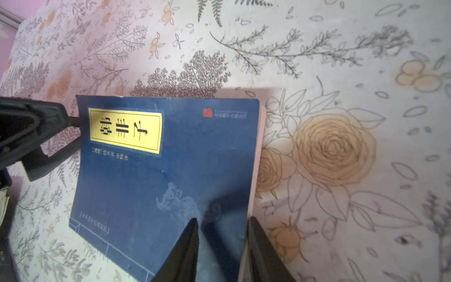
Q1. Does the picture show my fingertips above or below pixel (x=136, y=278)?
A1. The fingertips appear above pixel (x=136, y=278) in the picture.

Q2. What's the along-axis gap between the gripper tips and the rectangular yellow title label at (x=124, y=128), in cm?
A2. 6.3 cm or so.

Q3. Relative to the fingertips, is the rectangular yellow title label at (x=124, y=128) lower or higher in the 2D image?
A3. The rectangular yellow title label at (x=124, y=128) is higher in the 2D image.

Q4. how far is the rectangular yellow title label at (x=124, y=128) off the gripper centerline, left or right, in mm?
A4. For the rectangular yellow title label at (x=124, y=128): 82 mm to the left.

